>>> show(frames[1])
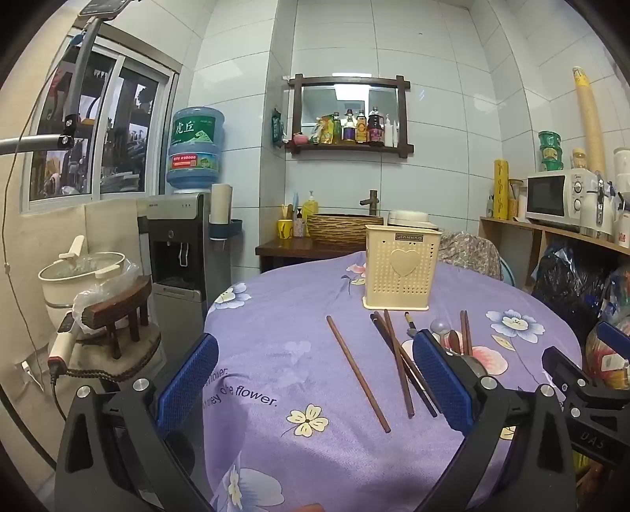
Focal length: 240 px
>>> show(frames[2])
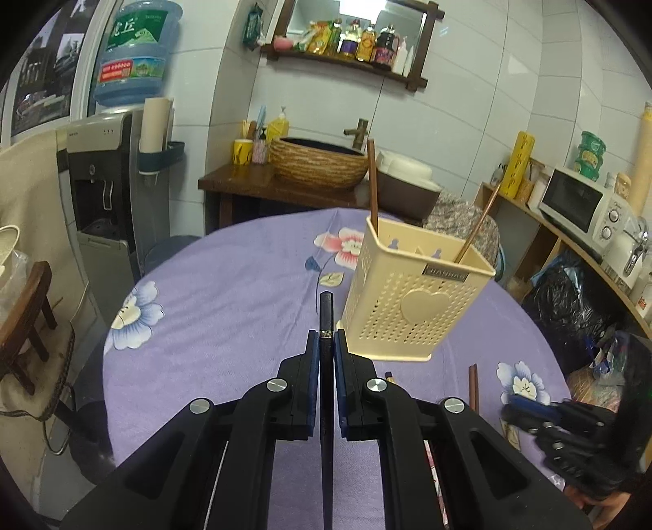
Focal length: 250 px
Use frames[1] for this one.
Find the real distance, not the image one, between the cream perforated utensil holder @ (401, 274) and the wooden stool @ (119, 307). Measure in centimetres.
Estimated: 55.9 cm.
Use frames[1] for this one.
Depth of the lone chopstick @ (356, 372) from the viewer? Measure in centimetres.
The camera is 26.7 cm from the lone chopstick @ (356, 372).
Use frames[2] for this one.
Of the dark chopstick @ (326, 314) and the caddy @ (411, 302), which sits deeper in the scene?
The more distant is the caddy.
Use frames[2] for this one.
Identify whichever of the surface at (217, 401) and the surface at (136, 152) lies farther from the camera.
The more distant is the surface at (136, 152).
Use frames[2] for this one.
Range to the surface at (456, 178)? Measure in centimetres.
About 114.4 cm.
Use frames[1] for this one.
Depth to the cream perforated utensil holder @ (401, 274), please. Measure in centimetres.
The depth is 42.5 cm.
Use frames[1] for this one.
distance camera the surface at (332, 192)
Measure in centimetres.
The camera is 142.4 cm from the surface at (332, 192).
